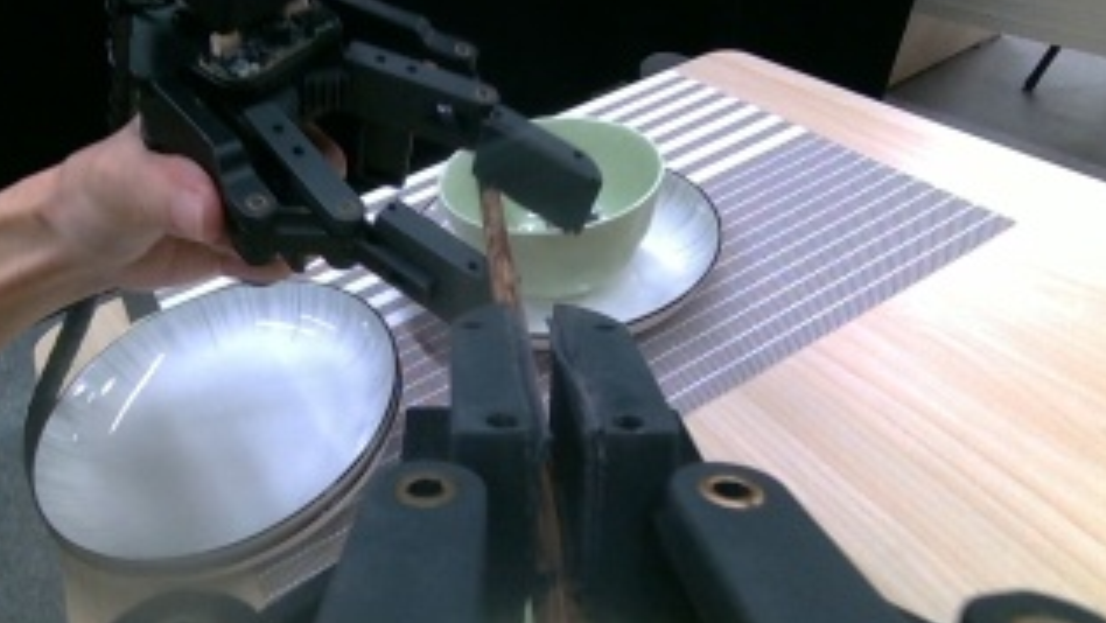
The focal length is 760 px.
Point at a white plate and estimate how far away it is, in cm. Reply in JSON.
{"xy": [222, 418], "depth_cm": 39.4}
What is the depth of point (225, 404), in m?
0.401
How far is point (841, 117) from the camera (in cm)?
54.8
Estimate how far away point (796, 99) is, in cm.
57.5
